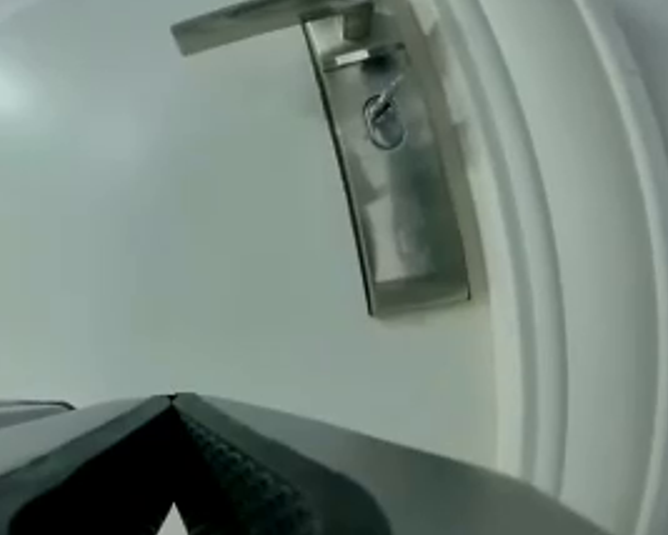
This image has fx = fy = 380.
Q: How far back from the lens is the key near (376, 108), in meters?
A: 0.264m.
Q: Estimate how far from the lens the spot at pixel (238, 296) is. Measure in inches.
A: Maybe 10.9in.
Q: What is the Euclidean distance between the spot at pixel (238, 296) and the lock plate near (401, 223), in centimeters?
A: Somewhere around 12.5cm.
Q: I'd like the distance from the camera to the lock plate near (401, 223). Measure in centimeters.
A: Somewhere near 27.1cm.
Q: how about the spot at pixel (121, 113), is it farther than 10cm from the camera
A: Yes
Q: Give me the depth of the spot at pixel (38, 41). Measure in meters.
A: Around 0.259m.
